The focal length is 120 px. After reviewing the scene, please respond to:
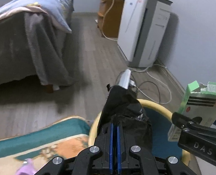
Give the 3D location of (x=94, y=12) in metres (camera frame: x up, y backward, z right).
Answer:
(1.837, -2.490, -0.365)

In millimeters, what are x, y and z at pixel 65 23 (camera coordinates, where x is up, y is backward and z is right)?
(328, -523, -220)

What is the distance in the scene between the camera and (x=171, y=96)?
75.2 cm

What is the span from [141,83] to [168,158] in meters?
0.782

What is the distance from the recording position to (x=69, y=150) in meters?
0.235

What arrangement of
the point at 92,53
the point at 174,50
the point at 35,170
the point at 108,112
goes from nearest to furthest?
the point at 108,112, the point at 35,170, the point at 174,50, the point at 92,53

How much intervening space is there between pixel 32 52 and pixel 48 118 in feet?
1.091

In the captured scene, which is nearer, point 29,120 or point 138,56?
point 29,120

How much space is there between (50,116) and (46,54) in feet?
1.014

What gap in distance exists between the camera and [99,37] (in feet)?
4.448

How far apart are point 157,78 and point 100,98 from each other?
48.9 centimetres

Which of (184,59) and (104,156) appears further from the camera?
(184,59)

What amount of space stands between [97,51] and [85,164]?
1.094m

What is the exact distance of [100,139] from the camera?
0.091 metres

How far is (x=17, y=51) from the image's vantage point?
0.433 metres

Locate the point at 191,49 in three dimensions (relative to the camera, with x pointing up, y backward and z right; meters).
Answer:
(0.258, -0.603, 0.526)

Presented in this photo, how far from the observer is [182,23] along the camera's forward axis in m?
0.621

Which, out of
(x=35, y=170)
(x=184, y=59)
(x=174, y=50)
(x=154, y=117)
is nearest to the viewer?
(x=35, y=170)

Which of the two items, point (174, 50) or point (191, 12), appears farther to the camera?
point (174, 50)

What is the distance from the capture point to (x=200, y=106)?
0.399 ft

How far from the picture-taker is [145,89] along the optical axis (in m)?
0.771

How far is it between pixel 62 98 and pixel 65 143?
1.435ft

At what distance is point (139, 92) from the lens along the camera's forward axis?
74.4cm
